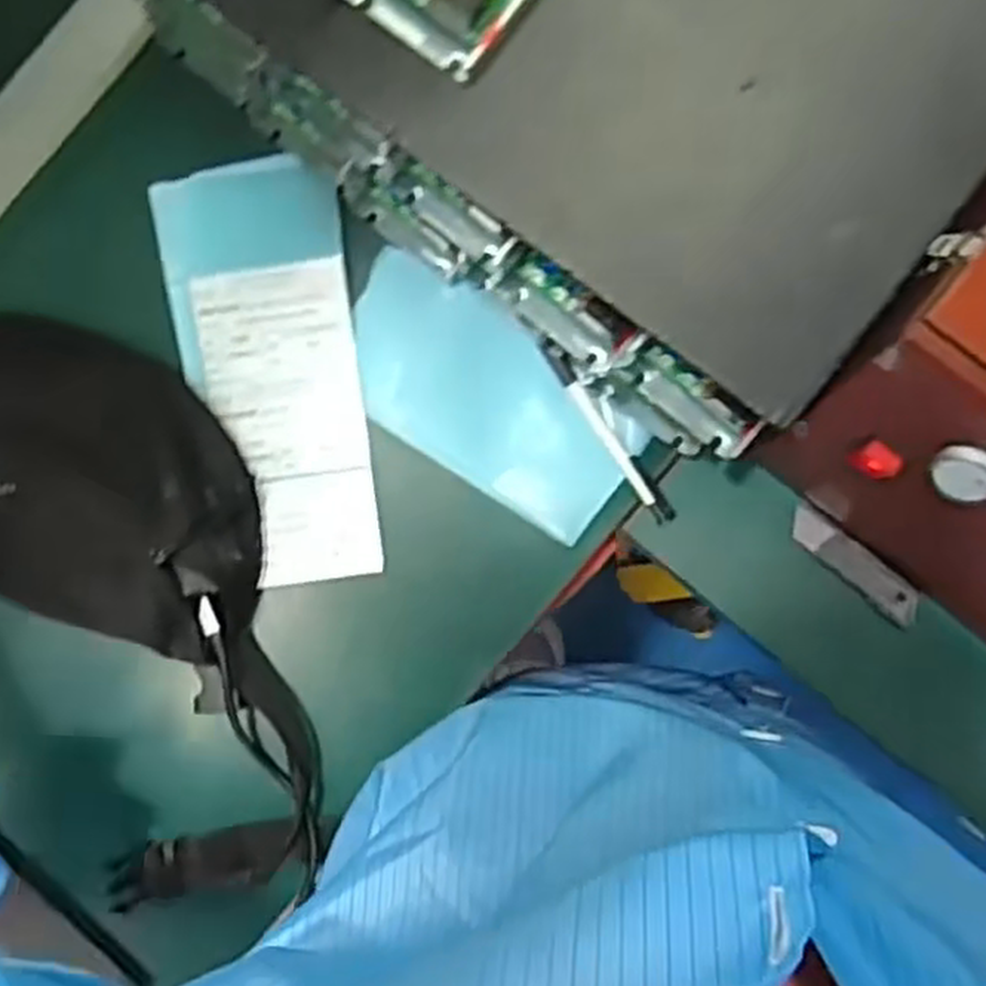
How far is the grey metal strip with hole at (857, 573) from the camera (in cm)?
53.0
